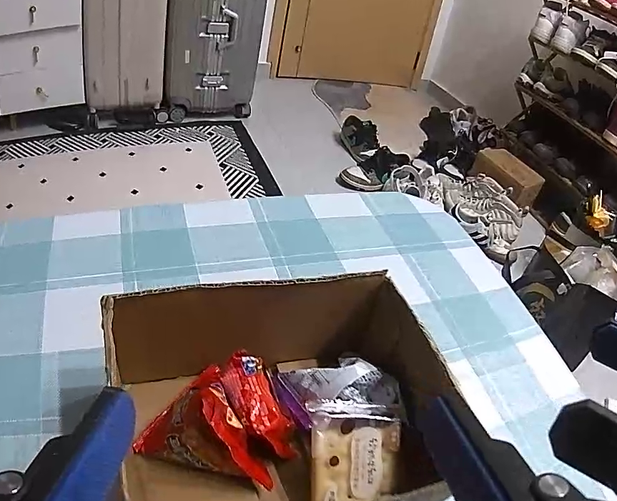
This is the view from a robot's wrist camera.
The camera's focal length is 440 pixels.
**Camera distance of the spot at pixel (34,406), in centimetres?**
Close to 27.4 cm.

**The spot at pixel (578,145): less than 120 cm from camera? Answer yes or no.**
No.

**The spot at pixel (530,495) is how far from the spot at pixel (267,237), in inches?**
Roughly 16.5 in.

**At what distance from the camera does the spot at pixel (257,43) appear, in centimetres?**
150.3 cm or so.

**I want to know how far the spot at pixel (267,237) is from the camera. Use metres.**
The depth is 0.476 m.

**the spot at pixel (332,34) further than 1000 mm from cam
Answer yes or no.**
Yes.

